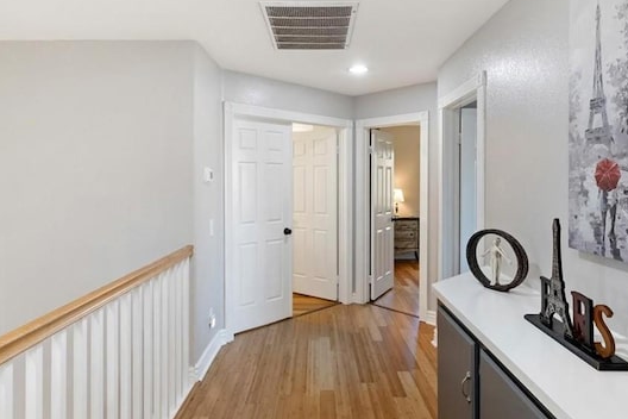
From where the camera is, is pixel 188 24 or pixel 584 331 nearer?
pixel 584 331

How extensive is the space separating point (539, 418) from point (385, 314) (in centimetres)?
338

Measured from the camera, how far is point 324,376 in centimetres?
301

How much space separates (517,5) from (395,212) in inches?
218

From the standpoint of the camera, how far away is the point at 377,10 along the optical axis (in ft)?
7.83

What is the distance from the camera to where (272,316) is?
420 cm

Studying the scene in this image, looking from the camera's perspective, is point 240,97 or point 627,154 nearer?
point 627,154

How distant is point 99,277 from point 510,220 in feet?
8.88

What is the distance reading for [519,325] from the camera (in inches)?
59.1

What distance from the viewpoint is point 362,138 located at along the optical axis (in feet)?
15.3

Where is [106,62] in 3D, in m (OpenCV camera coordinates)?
(-1.47, -1.04, 2.93)

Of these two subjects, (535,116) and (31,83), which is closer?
(535,116)

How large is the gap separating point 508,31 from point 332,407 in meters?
2.44

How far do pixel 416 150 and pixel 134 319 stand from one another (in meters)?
6.45

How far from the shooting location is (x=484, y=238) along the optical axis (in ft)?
8.76

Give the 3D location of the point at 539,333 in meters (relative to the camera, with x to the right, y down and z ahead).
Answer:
(0.77, 0.43, 1.42)

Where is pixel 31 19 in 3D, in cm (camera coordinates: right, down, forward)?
(-175, -118, 256)

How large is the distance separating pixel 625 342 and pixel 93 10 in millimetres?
3004

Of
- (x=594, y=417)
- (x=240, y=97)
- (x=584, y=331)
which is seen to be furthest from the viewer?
(x=240, y=97)

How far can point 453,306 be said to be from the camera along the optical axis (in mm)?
1786

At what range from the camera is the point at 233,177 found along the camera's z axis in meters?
3.78

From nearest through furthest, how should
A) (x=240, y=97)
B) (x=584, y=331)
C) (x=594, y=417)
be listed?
(x=594, y=417)
(x=584, y=331)
(x=240, y=97)

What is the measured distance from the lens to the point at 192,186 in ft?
9.55
